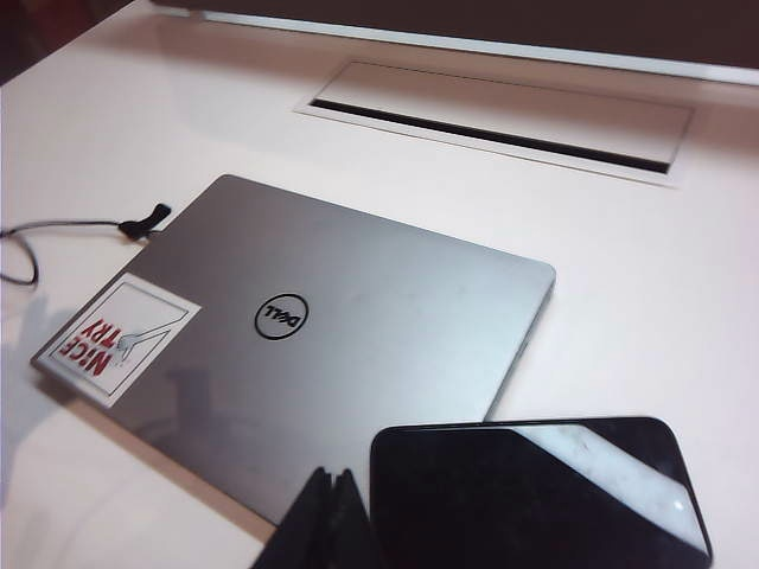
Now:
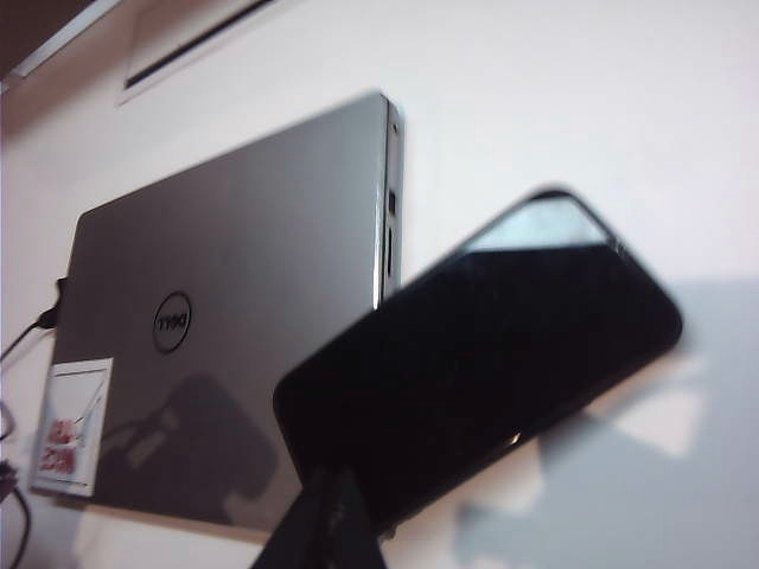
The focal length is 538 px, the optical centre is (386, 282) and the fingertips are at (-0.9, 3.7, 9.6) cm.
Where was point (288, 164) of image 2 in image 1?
[450, 267]
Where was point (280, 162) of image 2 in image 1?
[442, 261]
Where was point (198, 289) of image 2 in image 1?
[319, 307]
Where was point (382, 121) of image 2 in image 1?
[545, 289]
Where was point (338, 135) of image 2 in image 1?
[504, 275]
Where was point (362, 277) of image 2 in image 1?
[476, 395]
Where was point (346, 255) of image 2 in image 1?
[471, 369]
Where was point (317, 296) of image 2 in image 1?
[429, 384]
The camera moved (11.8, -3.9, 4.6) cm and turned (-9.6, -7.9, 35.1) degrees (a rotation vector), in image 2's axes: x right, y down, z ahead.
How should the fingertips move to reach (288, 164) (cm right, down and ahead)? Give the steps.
Same point in image 1: (450, 267)
Lens distortion: small
With the camera's turn undone = (450, 267) rotated by (9.6, 7.9, -35.1) degrees = (476, 121)
Shift in x = 476 - 288 = 188 px
Pixels from centre = 476 - 386 = 90 px
Depth = (focal length × move right - pixels from centre × move ahead) / shift = (538 × 11.8 - 90 × 4.6) / 188 = (6348.4 - 414) / 188 = 5934.4 / 188 = 31.6 cm
Right of the camera = (x - centre x) × depth / focal length = (288 - 386) × 31.6 / 538 = -5.8 cm
Down from the camera = (y - centre y) × depth / focal length = (164 - 282) × 31.6 / 538 = -6.9 cm
Offset = (right, down, depth) - fingertips = (-5.8, -6.9, 31.6) - (-0.9, 3.7, 9.6) = (-4.9, -10.6, 22.0) cm
Between the fingers? no
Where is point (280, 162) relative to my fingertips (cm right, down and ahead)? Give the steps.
Same point in image 1: (442, 261)
Lens distortion: small
With the camera's turn undone = (442, 261) rotated by (9.6, 7.9, -35.1) degrees = (465, 121)
Shift in x = 465 - 280 = 185 px
Pixels from centre = 465 - 386 = 79 px
Depth = (focal length × move right - pixels from centre × move ahead) / shift = (538 × 11.8 - 79 × 4.6) / 185 = (6348.4 - 363.4) / 185 = 5985 / 185 = 32.4 cm
Right of the camera = (x - centre x) × depth / focal length = (280 - 386) × 32.4 / 538 = -6.4 cm
Down from the camera = (y - centre y) × depth / focal length = (162 - 282) × 32.4 / 538 = -7.2 cm
Offset = (right, down, depth) - fingertips = (-6.4, -7.2, 32.4) - (-0.9, 3.7, 9.6) = (-5.5, -10.9, 22.8) cm
Between the fingers? no
